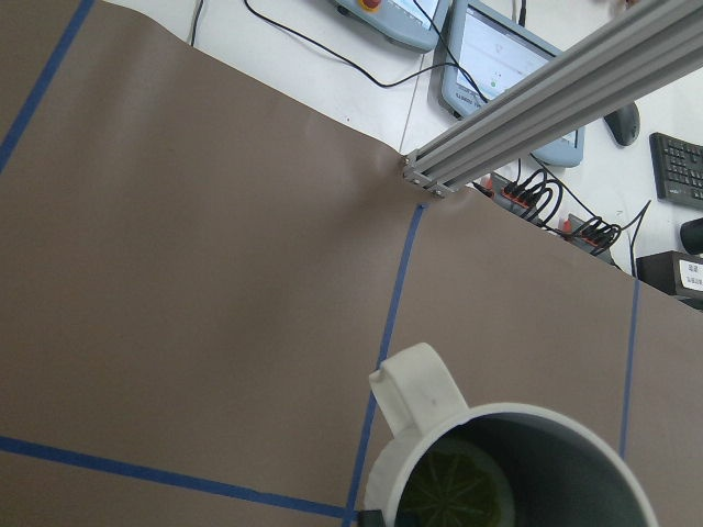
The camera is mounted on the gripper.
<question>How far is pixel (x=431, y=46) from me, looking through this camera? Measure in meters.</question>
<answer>0.779 meters</answer>
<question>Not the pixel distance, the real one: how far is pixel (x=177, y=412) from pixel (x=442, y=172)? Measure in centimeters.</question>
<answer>37.0 centimeters</answer>
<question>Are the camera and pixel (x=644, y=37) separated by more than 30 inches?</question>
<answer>nope</answer>
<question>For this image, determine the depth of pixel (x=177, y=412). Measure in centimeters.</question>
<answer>45.3 centimeters</answer>
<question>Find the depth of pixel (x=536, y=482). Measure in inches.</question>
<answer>9.1 inches</answer>
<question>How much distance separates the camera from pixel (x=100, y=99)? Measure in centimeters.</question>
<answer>47.4 centimeters</answer>
